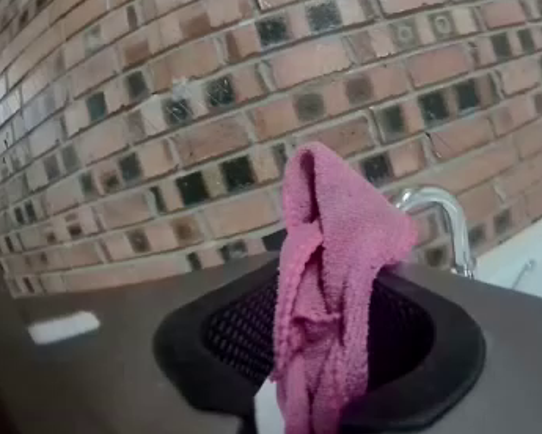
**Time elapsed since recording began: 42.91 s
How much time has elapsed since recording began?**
42.91 seconds

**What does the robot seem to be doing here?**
It seems to be moving a pink cloth into or out of a black basket.

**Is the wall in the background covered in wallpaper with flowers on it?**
No, the wall has a brick pattern.

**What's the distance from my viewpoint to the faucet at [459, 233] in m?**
Roughly 0.259 m from the viewpoint.

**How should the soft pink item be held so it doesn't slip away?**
Pinch a thick fold of it firmly, since the fabric is soft and can't be damaged easily by a snug grip.

